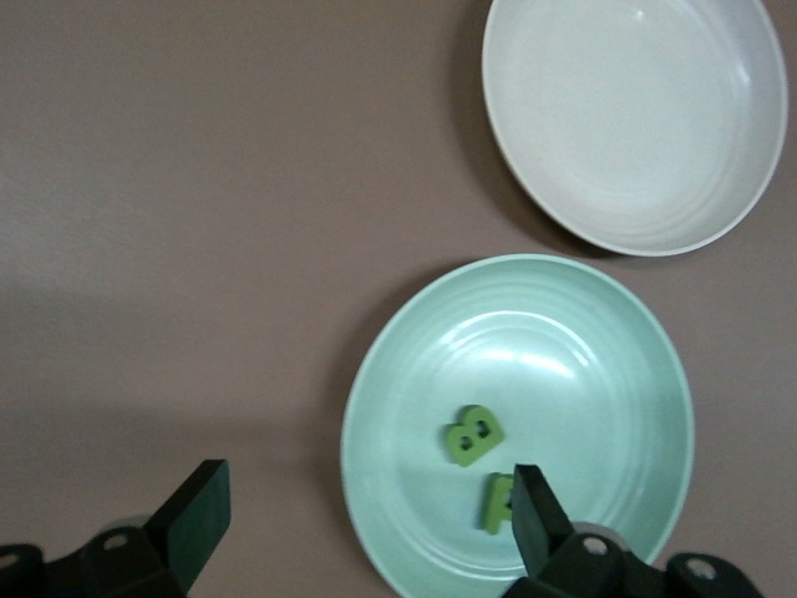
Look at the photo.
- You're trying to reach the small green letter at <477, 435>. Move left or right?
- Right, no doubt.
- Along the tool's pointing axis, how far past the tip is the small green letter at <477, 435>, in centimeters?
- 9.6 centimeters or so.
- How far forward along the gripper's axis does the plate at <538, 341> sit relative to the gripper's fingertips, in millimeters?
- 116 millimeters from the fingertips.
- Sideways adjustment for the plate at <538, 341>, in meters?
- Probably 0.088 meters to the right.
